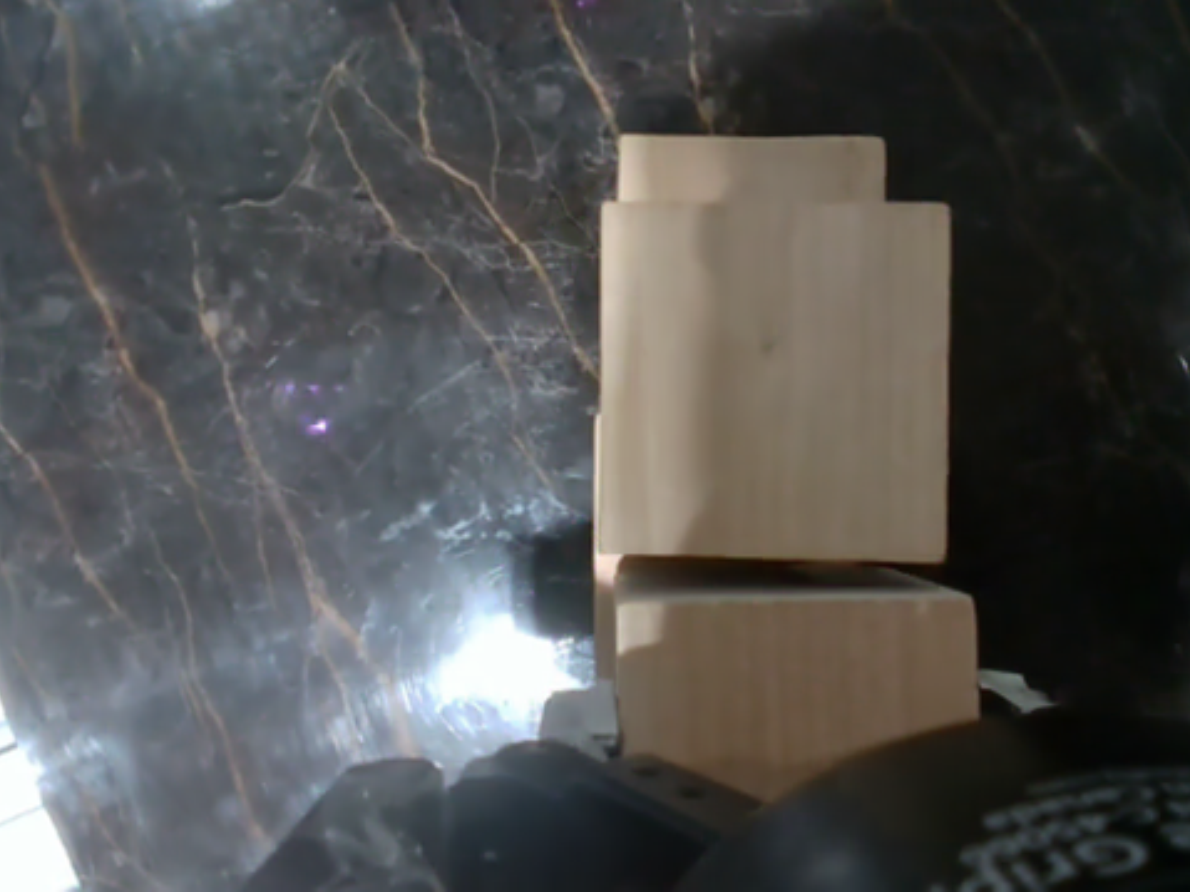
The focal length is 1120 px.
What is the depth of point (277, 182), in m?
0.309
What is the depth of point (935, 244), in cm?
18.8
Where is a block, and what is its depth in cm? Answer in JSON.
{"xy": [776, 299], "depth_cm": 18.8}
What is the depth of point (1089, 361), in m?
0.301
